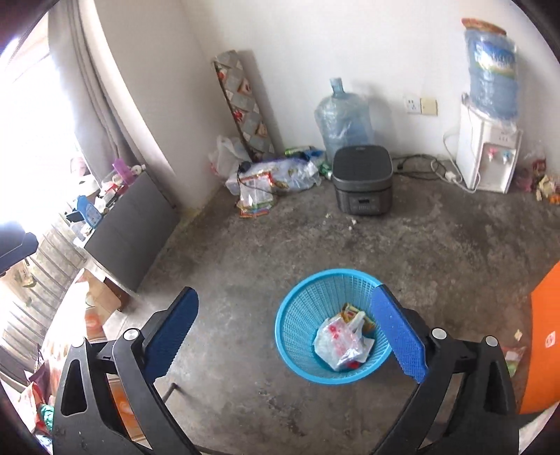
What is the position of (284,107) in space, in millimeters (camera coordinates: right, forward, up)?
(-20, 1138, 733)

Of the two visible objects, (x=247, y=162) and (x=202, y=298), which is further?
(x=247, y=162)

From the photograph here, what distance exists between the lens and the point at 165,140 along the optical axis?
964mm

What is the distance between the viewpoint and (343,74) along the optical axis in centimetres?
84.8

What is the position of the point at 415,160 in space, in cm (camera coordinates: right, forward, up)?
(69.1, 97.0, 37.8)

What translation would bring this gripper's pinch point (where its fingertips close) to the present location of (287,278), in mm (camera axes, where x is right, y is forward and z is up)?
(-1, 617, -135)

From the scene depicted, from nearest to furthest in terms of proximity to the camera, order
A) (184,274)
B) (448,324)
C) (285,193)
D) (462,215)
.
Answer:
(448,324), (462,215), (184,274), (285,193)

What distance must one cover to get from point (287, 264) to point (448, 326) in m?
0.602

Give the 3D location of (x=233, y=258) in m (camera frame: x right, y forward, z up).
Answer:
(-0.231, 0.895, -0.120)

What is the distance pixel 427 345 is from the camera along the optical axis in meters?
0.061

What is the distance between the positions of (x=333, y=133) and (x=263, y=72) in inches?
23.01

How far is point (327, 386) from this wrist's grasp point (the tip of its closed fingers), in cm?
52.5

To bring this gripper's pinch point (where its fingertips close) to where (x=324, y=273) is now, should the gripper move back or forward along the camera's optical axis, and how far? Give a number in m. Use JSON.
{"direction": "forward", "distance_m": 0.356}

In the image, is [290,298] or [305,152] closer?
[290,298]

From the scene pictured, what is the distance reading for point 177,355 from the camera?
63.6 centimetres

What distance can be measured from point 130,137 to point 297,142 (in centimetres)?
110.4

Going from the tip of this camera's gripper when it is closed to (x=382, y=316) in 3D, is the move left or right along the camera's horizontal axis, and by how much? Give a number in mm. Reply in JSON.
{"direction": "right", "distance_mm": 49}

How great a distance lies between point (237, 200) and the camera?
1183 mm

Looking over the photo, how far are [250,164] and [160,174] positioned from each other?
57.5 centimetres

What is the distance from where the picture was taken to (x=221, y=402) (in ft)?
1.599

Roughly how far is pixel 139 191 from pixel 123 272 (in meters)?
0.441

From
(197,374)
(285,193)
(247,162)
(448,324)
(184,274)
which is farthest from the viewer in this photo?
(247,162)

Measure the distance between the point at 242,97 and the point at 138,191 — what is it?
2.562 ft

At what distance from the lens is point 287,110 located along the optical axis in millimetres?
1142

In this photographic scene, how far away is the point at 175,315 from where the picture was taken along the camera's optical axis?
0.266ft

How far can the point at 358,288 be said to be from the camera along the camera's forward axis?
481 millimetres

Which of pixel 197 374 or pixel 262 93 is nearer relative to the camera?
pixel 197 374
